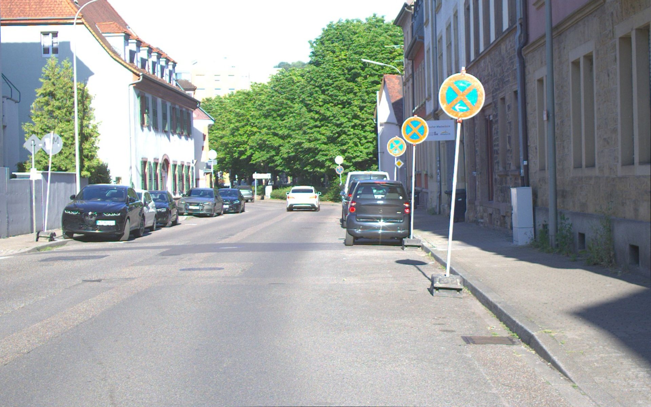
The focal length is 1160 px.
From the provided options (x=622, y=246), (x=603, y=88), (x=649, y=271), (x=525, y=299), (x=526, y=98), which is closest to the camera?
(x=525, y=299)

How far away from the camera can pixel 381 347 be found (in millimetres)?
11437

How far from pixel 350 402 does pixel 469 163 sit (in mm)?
32042

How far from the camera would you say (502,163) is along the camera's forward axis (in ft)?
108

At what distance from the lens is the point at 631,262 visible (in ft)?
55.0

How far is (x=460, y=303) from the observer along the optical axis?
15.0 m

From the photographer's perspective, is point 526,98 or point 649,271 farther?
point 526,98

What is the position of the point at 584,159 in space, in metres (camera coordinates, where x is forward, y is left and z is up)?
(20.23, -4.54, 0.69)

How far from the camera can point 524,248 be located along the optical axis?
22451 millimetres

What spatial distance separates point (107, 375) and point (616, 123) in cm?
1014

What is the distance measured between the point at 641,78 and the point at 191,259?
10.2 metres

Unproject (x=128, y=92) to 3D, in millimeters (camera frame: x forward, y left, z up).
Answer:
(57133, 9585, 5201)

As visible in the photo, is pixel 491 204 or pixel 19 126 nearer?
pixel 491 204

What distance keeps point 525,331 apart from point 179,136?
56.1 meters

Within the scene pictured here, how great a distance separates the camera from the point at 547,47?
23453mm

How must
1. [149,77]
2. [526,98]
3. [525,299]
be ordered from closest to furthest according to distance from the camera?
[525,299], [526,98], [149,77]

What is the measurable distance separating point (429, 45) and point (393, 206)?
33025 mm

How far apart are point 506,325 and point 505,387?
389cm

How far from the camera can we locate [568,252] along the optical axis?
20420 millimetres

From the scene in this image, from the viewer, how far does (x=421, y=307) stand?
47.5ft

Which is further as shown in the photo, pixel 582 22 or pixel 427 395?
pixel 582 22

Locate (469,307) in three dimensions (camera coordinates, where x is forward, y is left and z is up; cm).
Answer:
(1467, -185, -135)

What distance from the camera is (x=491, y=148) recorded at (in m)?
33.8
